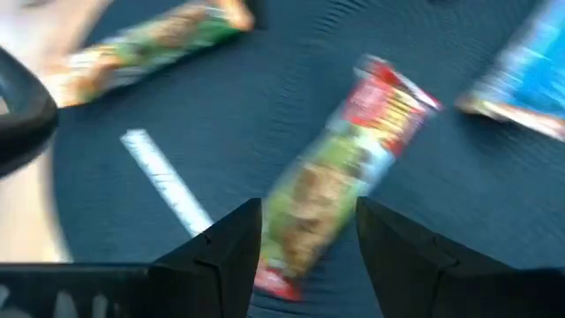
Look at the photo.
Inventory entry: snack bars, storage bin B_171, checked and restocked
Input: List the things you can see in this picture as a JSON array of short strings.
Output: ["multicoloured snack bar wrapper in the middle", "green and brown wrapper at the upper left", "blue package at the upper right", "thin white strip", "dark surface", "black gripper fingers"]
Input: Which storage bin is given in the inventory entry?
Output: B_171
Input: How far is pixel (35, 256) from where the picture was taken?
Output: 16.2 cm
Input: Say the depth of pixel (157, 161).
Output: 17.3 cm
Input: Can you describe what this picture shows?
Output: A black gripper is over a dark surface holding some colourful wrapped packages and a thin white strip, all a little blurry.
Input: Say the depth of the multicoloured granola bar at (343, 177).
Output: 13.4 cm
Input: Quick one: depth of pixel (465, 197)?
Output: 13.5 cm
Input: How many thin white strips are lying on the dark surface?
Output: One
